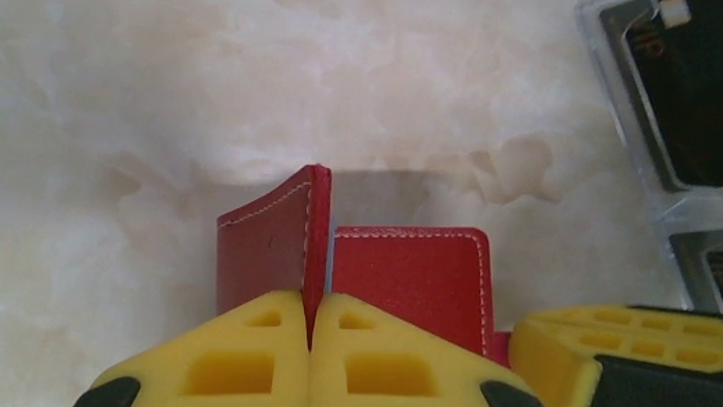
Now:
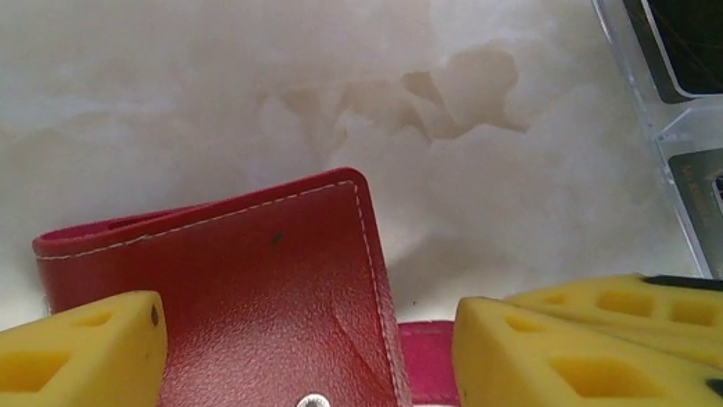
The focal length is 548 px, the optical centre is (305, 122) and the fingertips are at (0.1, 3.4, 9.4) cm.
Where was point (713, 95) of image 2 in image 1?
[703, 188]
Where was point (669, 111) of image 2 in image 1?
[669, 198]
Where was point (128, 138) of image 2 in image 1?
[280, 179]
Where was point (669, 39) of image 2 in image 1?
[669, 142]
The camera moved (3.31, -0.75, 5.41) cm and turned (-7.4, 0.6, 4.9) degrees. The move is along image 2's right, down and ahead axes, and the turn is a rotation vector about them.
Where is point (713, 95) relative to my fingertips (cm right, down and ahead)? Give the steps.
Same point in image 1: (703, 188)
Lens distortion: small, but the parallax is too slight for a reliable depth
Estimated depth ≈ 17.2 cm
Right of the camera ≈ 13.0 cm
Down from the camera ≈ -0.9 cm
Offset = (right, down, depth) - fingertips = (13.0, -0.9, 17.2) - (0.1, 3.4, 9.4) = (12.9, -4.3, 7.8) cm
Between the fingers? no
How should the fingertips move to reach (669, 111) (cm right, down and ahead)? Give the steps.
Same point in image 1: (669, 198)
Lens distortion: small
With the camera's turn undone = (669, 198) rotated by (7.4, -0.6, -4.9) degrees = (661, 96)
Shift in y = 96 - 111 = -15 px
Pixels from centre = 96 - 122 = -26 px
Depth = (focal length * move down - pixels from centre * move ahead) / shift = (548 * (-0.75) - (-26) * 5.41) / (-15) = (-411 - (-140.66)) / (-15) = -270.34 / (-15) = 18.0 cm
Right of the camera = (x - centre x) * depth / focal length = (669 - 305) * 18.0 / 548 = 12.0 cm
Down from the camera = (y - centre y) * depth / focal length = (111 - 122) * 18.0 / 548 = -0.4 cm
Offset = (right, down, depth) - fingertips = (12.0, -0.4, 18.0) - (0.1, 3.4, 9.4) = (11.9, -3.8, 8.6) cm
Between the fingers? no
